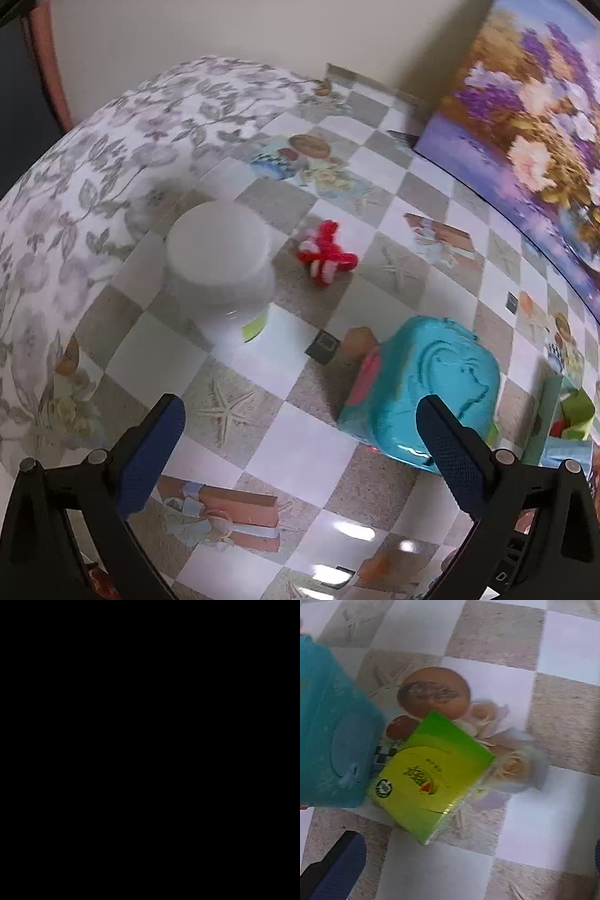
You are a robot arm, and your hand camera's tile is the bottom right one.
Operator: How much is the width of the green tissue pack at pixel (430, 779) in cm? Reply in plain English.
Robot: From the image, the width of the green tissue pack at pixel (430, 779) is estimated at 6.2 centimeters.
Operator: camera to the green tissue pack at pixel (430, 779) distance pls
I need it in cm. Reply in plain English.
Robot: Along the camera's viewing axis, the green tissue pack at pixel (430, 779) is 14.5 centimeters out.
